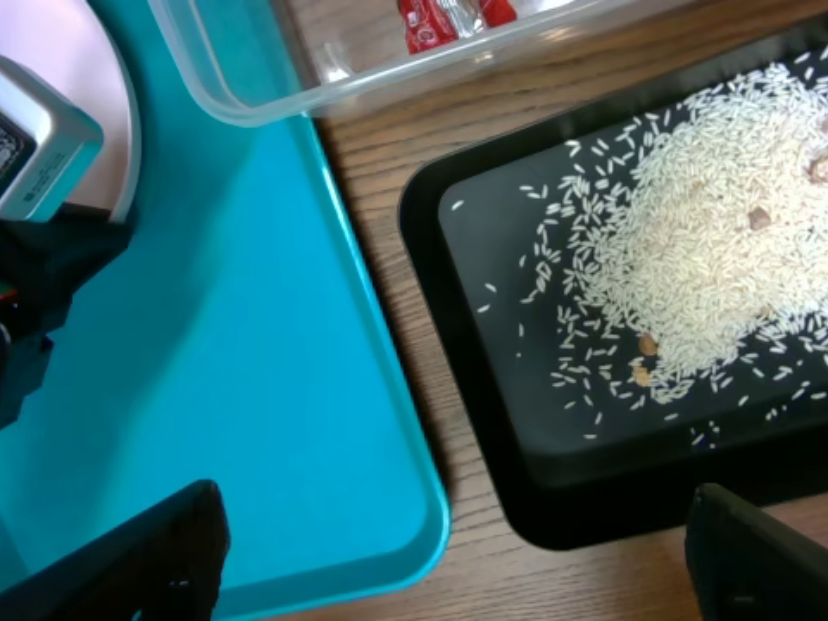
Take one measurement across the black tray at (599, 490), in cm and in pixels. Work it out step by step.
Actual size ≈ 19.8 cm
Edge pixels: (692, 67), (788, 496)
Size in the image = √((788 − 692)² + (496 − 67)²) = 440 px
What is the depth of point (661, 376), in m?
0.274
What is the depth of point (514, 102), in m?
0.258
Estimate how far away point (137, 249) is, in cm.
29.8
